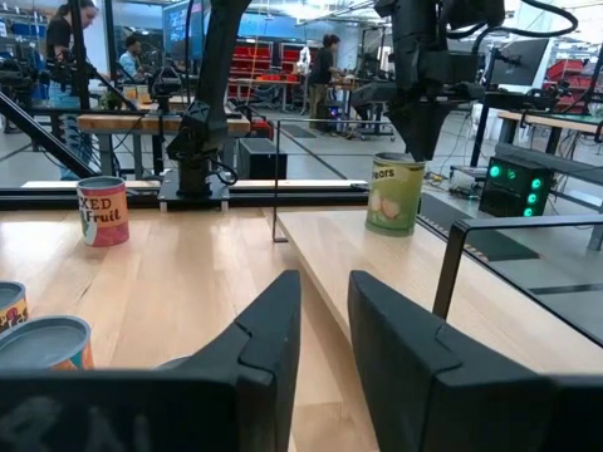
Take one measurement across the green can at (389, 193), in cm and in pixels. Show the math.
True size ≈ 6.3 cm
Endpoints: (371, 191), (419, 197)
Apparent size = √((419 − 371)² + (197 − 191)²) = 48 px
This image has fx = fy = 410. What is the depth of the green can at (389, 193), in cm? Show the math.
Depth = focal length × true size / apparent size = 410 × 6.3 / 48 = 53.8 cm
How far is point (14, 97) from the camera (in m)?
1.788
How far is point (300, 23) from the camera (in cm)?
414.1
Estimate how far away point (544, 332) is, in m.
0.343
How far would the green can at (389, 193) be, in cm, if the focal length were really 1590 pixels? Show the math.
Depth = focal length × true size / apparent size = 1590 × 6.3 / 48 = 208.7 cm
